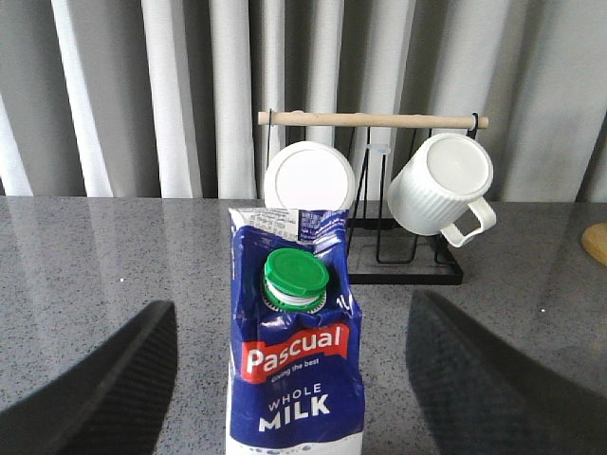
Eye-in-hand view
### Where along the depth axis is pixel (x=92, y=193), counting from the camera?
0.684 metres

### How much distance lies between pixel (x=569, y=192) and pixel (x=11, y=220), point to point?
0.792 metres

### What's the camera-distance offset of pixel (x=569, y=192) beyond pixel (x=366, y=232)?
0.106 metres

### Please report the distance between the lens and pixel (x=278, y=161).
0.436 metres

